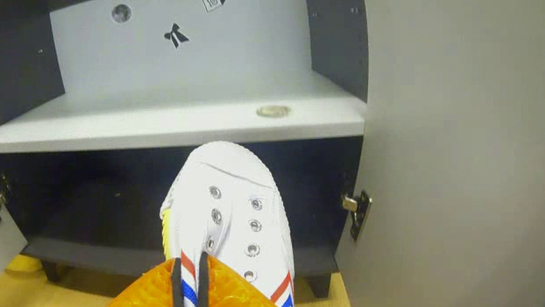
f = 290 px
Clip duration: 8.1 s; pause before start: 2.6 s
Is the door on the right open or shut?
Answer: The door on the right is open.
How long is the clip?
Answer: The clip is 8.1 s long.
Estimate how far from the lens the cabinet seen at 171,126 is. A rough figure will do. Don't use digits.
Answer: twenty-five centimetres
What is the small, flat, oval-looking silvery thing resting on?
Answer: The white shelf
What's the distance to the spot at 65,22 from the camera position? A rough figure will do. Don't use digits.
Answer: thirty-seven centimetres
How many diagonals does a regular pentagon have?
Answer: A regular pentagon has five diagonals.
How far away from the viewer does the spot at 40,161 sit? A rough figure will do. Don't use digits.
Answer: thirty-four centimetres
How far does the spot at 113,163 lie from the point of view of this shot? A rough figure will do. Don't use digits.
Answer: fifty centimetres
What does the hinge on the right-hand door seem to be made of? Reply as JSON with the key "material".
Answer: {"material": "metal"}
